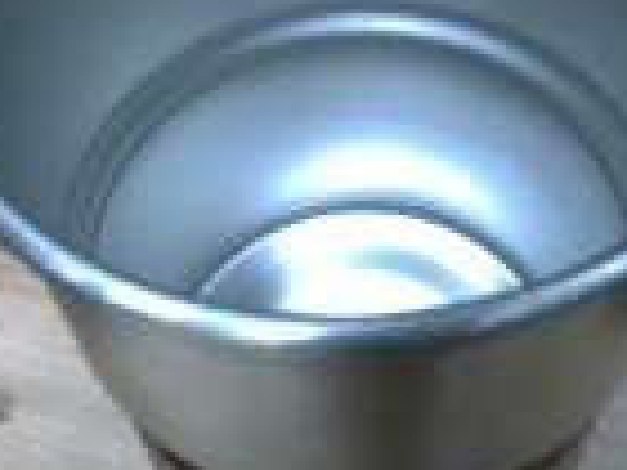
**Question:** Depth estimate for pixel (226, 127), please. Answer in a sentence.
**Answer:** The depth is 14 centimeters.

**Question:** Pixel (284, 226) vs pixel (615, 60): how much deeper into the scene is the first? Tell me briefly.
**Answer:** 3 centimeters behind.

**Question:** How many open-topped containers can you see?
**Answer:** There is one open-topped container.

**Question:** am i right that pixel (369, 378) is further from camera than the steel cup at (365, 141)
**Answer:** no

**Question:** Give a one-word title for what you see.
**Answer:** Cup

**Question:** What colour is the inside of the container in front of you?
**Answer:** Silvery grey

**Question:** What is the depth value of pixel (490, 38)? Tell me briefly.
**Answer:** Approximately 13 centimeters.

